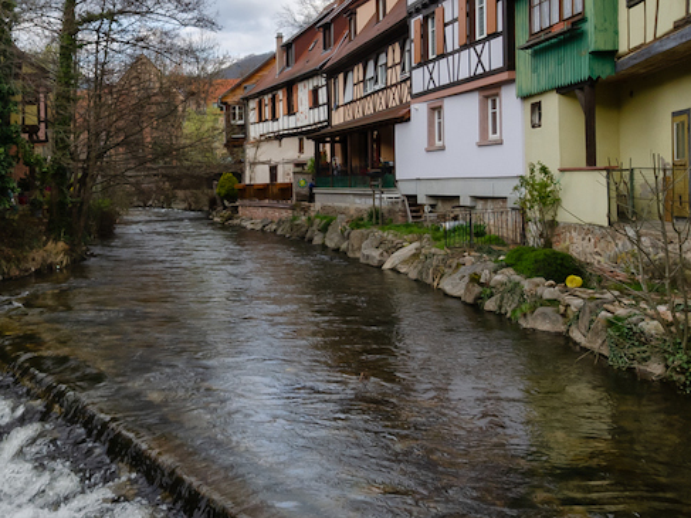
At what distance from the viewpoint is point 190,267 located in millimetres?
21284

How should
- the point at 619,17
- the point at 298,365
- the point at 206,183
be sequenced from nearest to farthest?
the point at 298,365, the point at 619,17, the point at 206,183

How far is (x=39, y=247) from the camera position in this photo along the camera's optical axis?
800 inches

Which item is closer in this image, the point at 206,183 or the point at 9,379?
the point at 9,379

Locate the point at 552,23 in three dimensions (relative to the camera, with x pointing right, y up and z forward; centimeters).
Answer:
(385, 469, 2004)

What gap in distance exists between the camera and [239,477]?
7036 millimetres

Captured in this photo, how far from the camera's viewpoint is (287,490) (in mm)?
6826

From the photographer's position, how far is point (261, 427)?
27.4 feet

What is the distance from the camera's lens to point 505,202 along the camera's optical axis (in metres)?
22.8

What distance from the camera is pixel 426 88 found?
86.9 feet

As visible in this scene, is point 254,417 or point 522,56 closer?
point 254,417

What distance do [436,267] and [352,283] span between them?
1.59 meters

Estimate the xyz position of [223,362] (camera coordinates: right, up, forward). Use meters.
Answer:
(-1.46, -1.23, 10.99)

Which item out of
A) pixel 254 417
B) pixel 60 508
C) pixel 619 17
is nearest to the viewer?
pixel 60 508

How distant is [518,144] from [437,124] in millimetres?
4896

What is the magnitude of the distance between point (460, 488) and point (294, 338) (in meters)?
5.82

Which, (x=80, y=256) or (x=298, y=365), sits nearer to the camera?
(x=298, y=365)

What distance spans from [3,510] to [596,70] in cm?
1443

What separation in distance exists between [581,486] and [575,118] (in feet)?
45.4

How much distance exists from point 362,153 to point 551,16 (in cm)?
1672

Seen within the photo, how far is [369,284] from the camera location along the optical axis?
18.8 m

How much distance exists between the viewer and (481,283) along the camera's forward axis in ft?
53.9

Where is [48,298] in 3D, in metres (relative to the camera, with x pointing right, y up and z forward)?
(-5.22, -0.73, 15.78)
